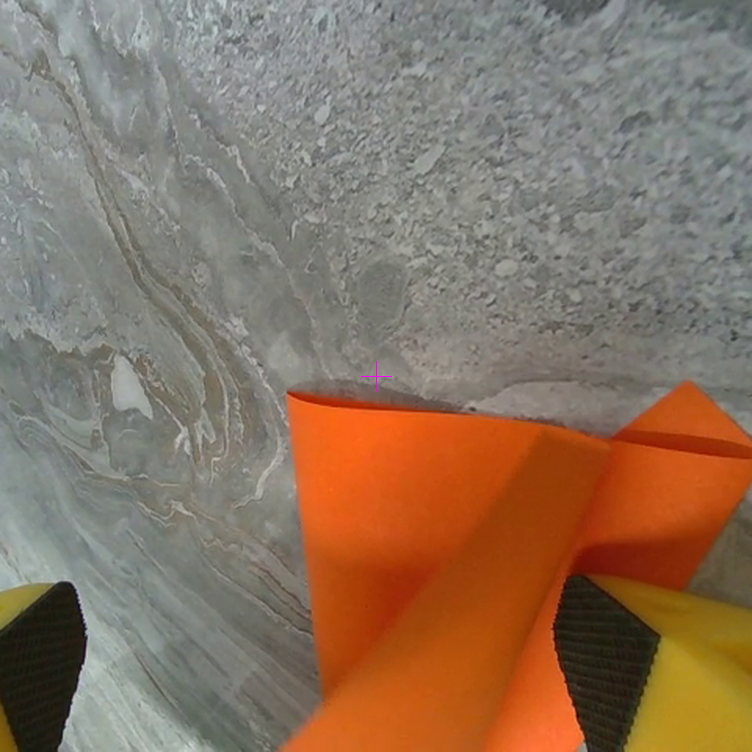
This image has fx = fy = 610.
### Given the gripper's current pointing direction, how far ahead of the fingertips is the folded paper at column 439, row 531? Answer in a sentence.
The fingertips would draw level with the folded paper at column 439, row 531 after a forward move of 0.014 metres.

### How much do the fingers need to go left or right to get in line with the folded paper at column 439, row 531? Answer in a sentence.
Seen from the wrist camera, the folded paper at column 439, row 531 is offset from the fingertips by 0.020 metres to the right.

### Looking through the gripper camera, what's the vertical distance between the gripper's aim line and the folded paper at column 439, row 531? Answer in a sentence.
In the gripper frame, the vertical correction needed to align with the folded paper at column 439, row 531 is 0.003 metres up.

